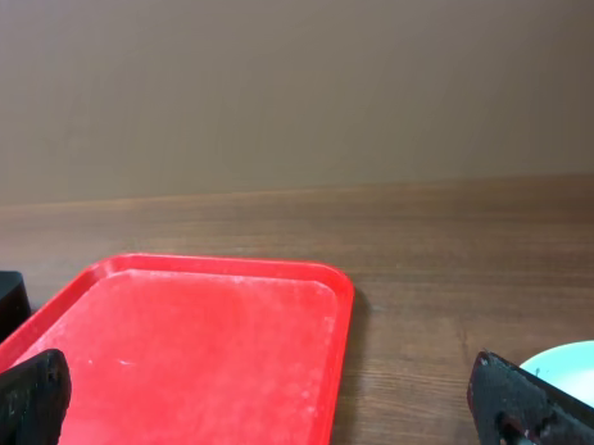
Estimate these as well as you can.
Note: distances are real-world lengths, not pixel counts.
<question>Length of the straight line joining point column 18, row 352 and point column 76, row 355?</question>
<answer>0.057 m.</answer>
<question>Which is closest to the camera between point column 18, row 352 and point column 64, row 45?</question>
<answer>Point column 18, row 352.</answer>
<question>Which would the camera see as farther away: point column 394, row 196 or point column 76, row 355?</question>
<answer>Point column 394, row 196.</answer>
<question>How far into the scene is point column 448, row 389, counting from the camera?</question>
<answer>0.297 m.</answer>
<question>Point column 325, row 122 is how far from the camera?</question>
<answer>0.574 m.</answer>
